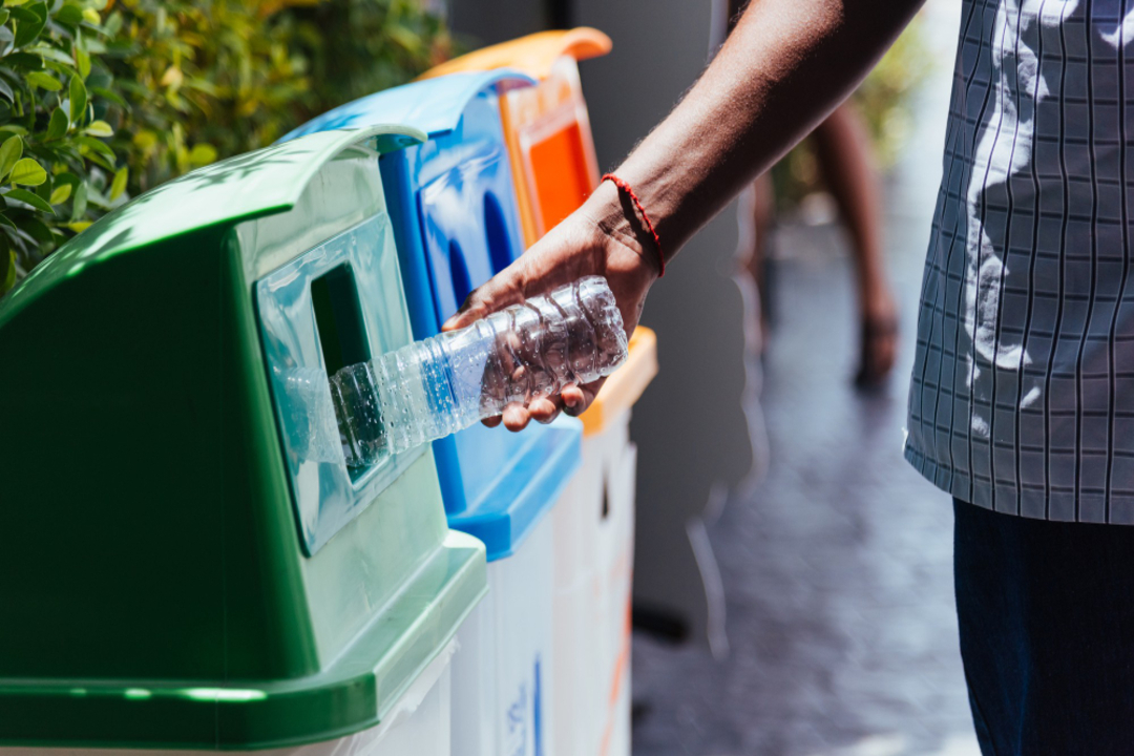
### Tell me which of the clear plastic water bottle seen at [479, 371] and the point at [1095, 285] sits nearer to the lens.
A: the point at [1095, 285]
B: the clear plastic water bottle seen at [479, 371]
A: the point at [1095, 285]

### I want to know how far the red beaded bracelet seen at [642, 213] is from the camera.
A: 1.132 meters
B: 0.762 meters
A: 1.132 meters

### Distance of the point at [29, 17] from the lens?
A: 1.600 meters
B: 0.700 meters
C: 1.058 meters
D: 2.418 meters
C: 1.058 meters

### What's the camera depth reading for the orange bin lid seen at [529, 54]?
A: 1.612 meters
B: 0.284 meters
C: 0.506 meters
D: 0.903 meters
A: 1.612 meters

